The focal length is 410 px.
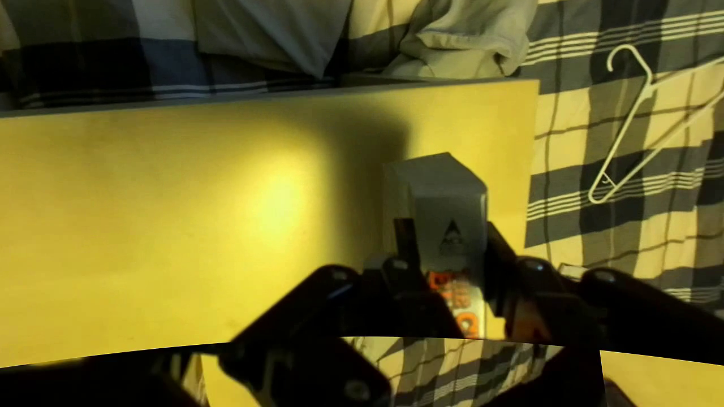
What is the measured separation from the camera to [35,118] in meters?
0.214

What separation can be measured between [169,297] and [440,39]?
481 mm

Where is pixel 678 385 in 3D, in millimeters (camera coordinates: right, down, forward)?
(74, 43, 99)

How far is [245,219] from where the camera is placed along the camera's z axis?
0.851 ft

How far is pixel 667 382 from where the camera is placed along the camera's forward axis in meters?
0.100

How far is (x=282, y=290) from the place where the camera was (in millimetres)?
281

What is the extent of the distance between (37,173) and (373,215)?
19.2 cm

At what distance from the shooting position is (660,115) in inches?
32.47

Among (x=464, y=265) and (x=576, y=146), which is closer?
(x=464, y=265)

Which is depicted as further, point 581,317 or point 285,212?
point 285,212

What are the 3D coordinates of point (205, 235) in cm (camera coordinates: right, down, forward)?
(-9.9, 1.9, 25.6)

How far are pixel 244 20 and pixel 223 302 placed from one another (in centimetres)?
44.0

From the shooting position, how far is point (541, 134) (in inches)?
30.84

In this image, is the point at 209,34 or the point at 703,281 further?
the point at 703,281

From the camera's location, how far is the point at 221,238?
10.22 inches

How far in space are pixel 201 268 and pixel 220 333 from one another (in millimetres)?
51

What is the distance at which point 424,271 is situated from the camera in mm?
154
